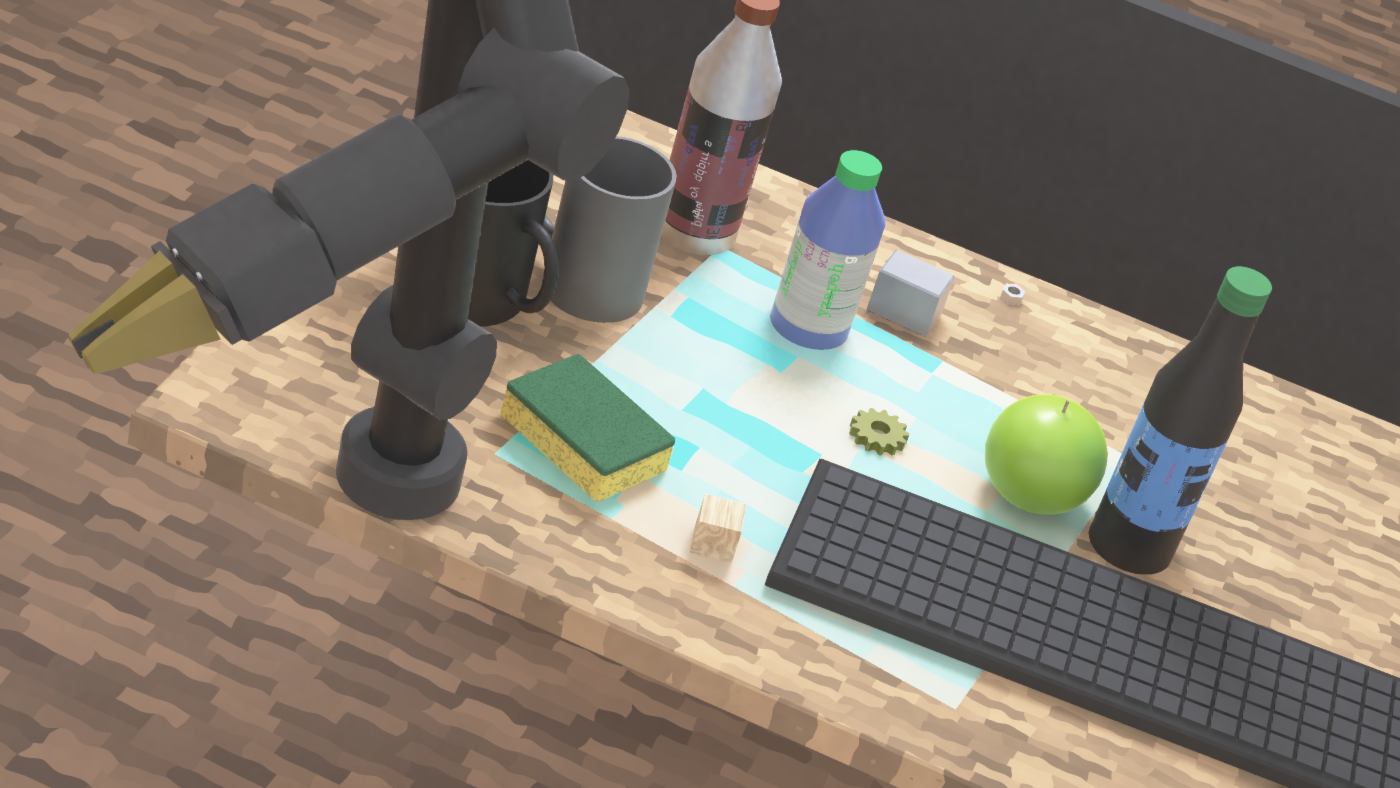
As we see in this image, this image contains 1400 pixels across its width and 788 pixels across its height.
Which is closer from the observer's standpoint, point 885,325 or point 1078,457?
point 1078,457

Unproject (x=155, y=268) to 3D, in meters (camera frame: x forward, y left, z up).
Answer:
(1.268, 0.270, 0.062)

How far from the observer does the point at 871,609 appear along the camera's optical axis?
1.63 meters

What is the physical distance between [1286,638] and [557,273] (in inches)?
21.48

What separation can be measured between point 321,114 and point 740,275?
1.37 m

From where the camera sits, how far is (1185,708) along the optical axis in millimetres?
1622

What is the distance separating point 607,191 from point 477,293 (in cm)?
11.4

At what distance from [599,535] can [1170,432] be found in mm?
378

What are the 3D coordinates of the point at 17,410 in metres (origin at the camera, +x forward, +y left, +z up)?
(2.628, 0.700, -0.017)

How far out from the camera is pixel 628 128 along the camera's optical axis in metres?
2.02

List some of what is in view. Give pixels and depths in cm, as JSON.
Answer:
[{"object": "sponge", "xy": [587, 427], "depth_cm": 168.2}, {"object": "mug", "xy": [611, 232], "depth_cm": 177.1}]

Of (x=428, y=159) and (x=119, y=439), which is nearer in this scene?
(x=428, y=159)

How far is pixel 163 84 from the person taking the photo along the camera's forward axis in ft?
10.27

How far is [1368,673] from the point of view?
1.69m

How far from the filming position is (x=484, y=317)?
5.847ft

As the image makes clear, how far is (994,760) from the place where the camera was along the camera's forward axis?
5.161 feet

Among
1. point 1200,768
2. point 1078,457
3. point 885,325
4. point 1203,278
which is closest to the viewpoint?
point 1200,768

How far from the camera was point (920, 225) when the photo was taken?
7.350ft
